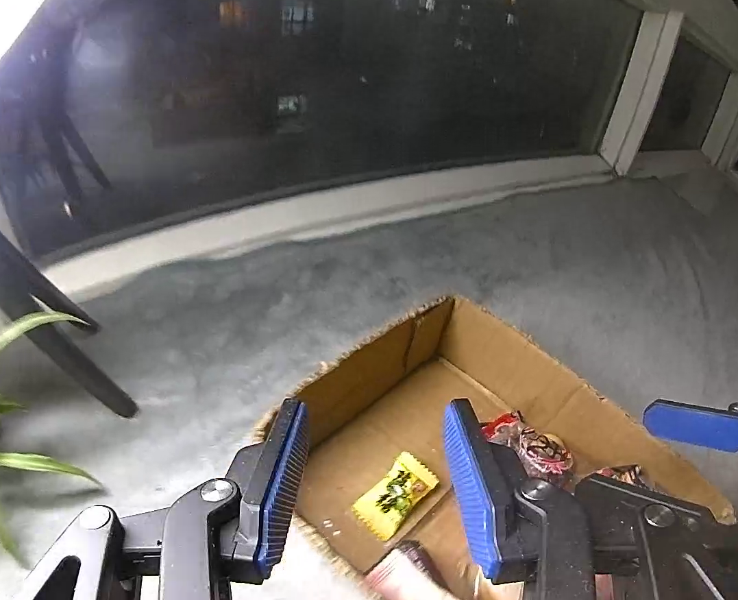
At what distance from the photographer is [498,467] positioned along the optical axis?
0.09 metres

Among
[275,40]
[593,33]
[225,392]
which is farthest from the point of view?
[593,33]

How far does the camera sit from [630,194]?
59.7 cm

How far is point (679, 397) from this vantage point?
12.02 inches

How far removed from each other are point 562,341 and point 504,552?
1.033ft

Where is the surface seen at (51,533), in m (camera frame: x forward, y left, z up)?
(0.178, 0.200, -0.146)

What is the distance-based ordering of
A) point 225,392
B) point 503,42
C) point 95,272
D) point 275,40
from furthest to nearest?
point 503,42, point 95,272, point 275,40, point 225,392

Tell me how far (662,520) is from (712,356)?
430 mm

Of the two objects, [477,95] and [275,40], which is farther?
[477,95]

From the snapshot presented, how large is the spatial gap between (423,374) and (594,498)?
22.6 centimetres

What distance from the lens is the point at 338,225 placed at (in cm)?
42.7

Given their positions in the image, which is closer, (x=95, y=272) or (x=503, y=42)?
(x=95, y=272)

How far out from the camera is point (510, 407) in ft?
0.93

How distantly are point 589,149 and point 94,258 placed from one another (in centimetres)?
75.4

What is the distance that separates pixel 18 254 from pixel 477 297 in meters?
0.36

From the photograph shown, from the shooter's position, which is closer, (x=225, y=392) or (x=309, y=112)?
(x=225, y=392)

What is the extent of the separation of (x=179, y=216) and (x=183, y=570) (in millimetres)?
373

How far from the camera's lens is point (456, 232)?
1.455 feet

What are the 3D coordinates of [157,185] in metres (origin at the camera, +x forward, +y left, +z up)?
(0.336, 0.190, 0.103)

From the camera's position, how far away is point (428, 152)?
0.48 m

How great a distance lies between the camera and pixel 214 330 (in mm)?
314

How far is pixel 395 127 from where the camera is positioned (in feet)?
1.41

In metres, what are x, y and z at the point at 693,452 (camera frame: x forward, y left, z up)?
(0.262, -0.274, -0.129)
